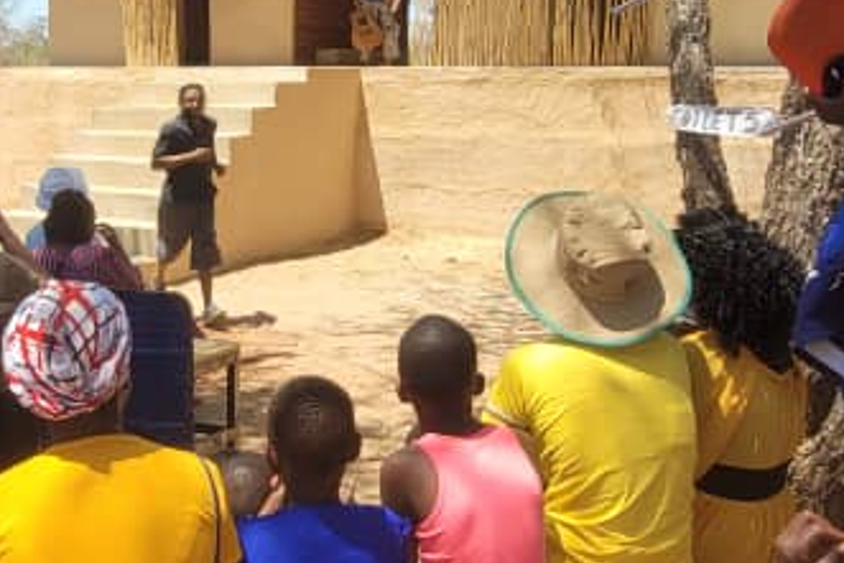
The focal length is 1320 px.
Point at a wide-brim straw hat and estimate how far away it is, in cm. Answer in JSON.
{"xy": [597, 268], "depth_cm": 207.8}
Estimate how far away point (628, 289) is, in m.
2.11
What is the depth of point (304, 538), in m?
1.90
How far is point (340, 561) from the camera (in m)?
1.90
